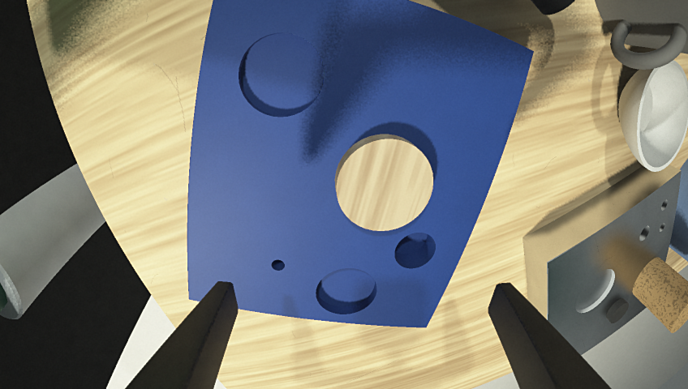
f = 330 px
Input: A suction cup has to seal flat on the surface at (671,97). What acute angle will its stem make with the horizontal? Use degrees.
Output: 29 degrees
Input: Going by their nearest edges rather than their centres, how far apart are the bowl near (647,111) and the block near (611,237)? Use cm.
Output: 1.9 centimeters
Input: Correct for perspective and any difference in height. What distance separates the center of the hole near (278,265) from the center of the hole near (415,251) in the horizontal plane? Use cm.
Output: 8.0 centimeters
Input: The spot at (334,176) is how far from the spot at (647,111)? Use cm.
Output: 25.5 centimeters
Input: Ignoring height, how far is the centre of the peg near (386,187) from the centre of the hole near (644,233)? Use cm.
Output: 23.8 centimeters
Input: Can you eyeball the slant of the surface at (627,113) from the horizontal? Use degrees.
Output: 64 degrees
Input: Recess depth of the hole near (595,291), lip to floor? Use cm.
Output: 0.4 centimeters
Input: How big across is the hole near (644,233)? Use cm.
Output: 1.5 centimeters
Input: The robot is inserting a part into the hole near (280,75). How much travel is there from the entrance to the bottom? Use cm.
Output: 0.5 centimeters
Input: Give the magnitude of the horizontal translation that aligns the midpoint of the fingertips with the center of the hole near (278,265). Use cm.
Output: 5.0 centimeters
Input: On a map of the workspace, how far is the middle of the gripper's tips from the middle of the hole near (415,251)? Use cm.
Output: 4.8 centimeters
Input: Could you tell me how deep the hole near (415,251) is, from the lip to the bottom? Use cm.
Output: 1.6 centimeters
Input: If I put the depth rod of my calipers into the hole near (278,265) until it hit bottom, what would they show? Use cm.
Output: 1.0 centimeters
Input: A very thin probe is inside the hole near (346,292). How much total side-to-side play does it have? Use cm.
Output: 3.8 centimeters
